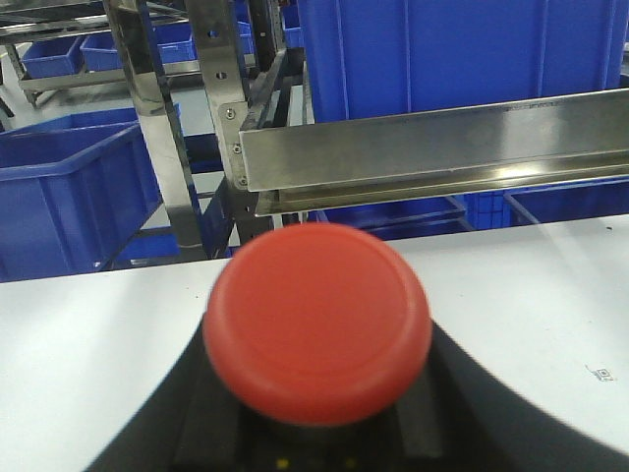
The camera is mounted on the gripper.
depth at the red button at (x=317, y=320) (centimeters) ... 8
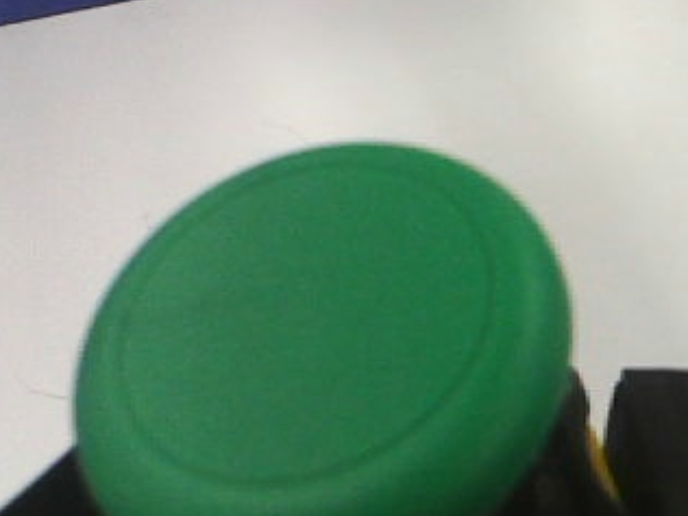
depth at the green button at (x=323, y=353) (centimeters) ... 8
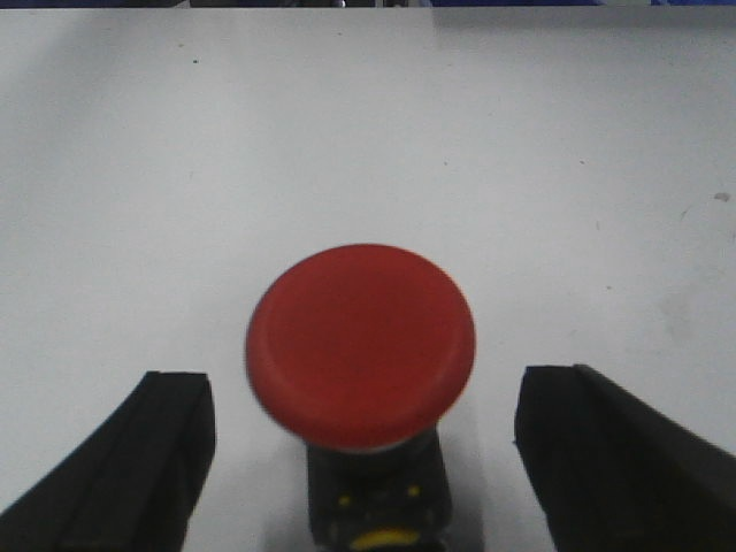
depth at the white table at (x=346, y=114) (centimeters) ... 26
